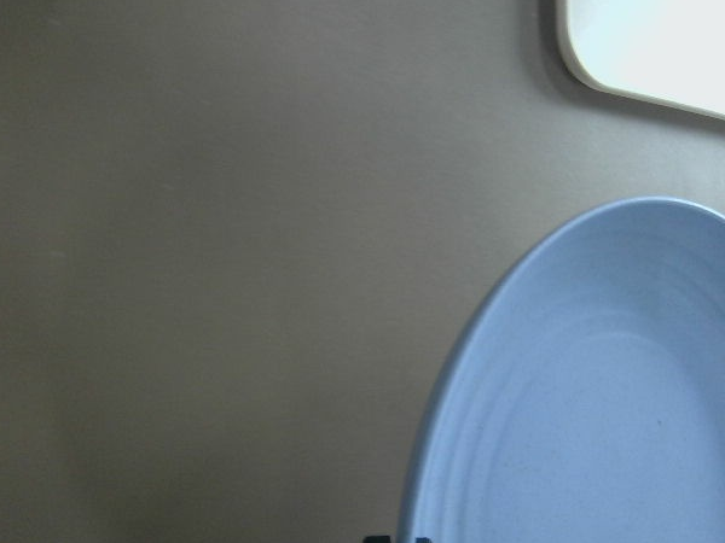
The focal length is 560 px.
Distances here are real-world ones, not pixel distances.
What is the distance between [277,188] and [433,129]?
0.312ft

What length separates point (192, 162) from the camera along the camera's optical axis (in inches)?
9.33

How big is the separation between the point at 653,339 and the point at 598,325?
0.029 m

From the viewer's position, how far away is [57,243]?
21.1cm

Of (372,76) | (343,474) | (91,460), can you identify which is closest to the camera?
(91,460)

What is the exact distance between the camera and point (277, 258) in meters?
0.252

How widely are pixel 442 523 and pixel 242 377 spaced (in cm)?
10.8

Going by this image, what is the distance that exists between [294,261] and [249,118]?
0.218 ft

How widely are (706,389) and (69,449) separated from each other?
252 mm

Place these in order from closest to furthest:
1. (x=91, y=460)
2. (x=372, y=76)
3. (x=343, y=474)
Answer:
(x=91, y=460) < (x=343, y=474) < (x=372, y=76)

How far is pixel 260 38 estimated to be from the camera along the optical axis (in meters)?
0.255

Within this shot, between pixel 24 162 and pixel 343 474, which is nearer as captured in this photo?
pixel 24 162

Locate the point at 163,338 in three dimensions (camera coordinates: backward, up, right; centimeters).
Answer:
(-22.7, -2.7, -8.1)

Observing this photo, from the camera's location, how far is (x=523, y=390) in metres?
0.194

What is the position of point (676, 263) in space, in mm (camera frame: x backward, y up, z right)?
(-220, 3, 122)

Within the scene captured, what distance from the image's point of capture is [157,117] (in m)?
0.231

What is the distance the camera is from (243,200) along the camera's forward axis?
0.809ft

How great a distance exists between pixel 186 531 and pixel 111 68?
0.189 m

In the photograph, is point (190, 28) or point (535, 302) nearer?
point (535, 302)

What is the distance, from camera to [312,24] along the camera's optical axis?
26.7 centimetres

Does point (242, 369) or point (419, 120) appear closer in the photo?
point (242, 369)

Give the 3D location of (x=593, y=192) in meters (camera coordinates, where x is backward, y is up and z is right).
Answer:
(-0.353, 0.050, 0.145)

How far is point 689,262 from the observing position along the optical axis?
22.2cm
